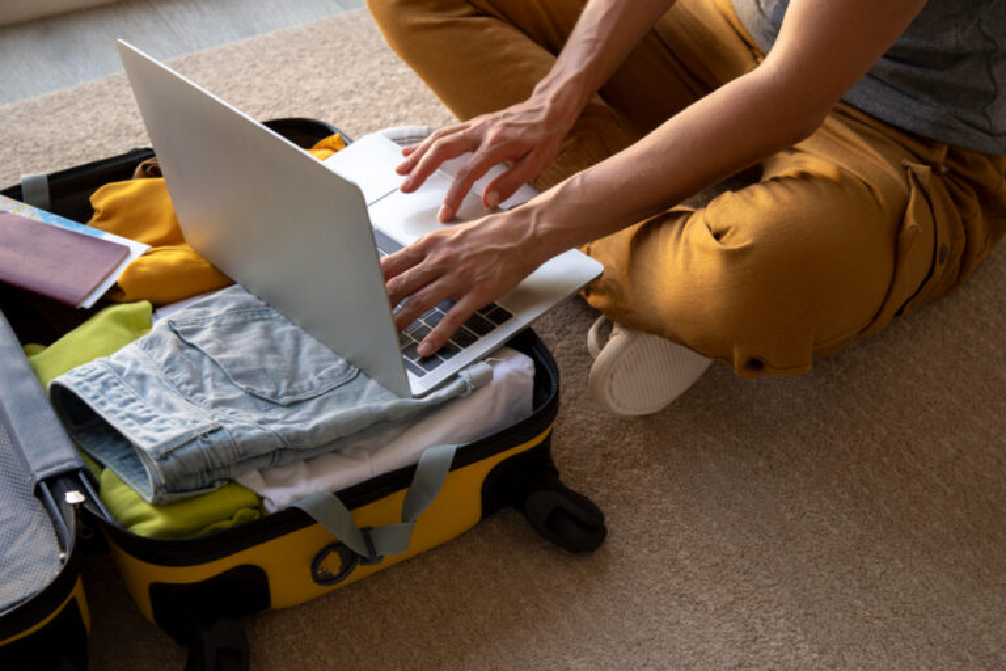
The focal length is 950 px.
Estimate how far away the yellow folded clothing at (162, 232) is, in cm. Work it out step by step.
Endpoints: (103, 185), (342, 148)
Actual span ~ 29.7 cm
Apparent span = sqrt((342 - 103)**2 + (185 - 148)**2) = 242 px
Depth = focal length * actual span / apparent span = 950 * 29.7 / 242 = 116.6 cm
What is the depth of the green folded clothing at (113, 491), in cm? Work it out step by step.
Endpoints: (80, 325), (200, 536)
Actual span ~ 23.5 cm
Apparent span = sqrt((200 - 80)**2 + (536 - 325)**2) = 243 px
Depth = focal length * actual span / apparent span = 950 * 23.5 / 243 = 91.9 cm
